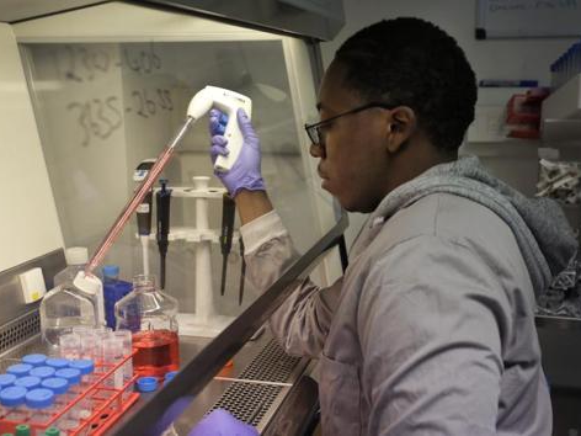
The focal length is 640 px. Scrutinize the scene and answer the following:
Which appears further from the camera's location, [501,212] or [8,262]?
[8,262]

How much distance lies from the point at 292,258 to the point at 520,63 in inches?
54.6

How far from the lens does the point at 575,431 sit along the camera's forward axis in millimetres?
2426

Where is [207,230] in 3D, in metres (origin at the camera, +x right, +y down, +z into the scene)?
(-0.19, 0.03, 1.41)

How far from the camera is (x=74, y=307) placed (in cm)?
121

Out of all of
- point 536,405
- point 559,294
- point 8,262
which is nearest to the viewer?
point 536,405

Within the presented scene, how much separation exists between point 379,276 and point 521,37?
70.1 inches

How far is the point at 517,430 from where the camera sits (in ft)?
3.20

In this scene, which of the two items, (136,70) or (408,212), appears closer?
(408,212)

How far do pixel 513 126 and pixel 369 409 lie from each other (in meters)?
1.63

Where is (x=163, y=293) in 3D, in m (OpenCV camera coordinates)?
(-0.26, 0.16, 1.30)

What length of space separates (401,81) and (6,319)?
32.6 inches

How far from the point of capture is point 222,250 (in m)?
1.46

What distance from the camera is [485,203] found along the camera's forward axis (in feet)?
3.22

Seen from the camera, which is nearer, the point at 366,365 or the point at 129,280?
the point at 366,365

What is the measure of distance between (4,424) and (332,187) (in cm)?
68

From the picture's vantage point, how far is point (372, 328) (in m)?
0.83

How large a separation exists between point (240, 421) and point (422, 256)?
484 millimetres

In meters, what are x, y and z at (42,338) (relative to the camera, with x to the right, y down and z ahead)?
(-0.48, 0.23, 1.21)

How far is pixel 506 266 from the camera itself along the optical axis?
881 millimetres

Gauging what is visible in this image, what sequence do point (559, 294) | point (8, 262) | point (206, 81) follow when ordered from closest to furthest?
point (8, 262)
point (206, 81)
point (559, 294)

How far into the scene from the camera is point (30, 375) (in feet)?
2.56

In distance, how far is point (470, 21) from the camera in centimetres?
236
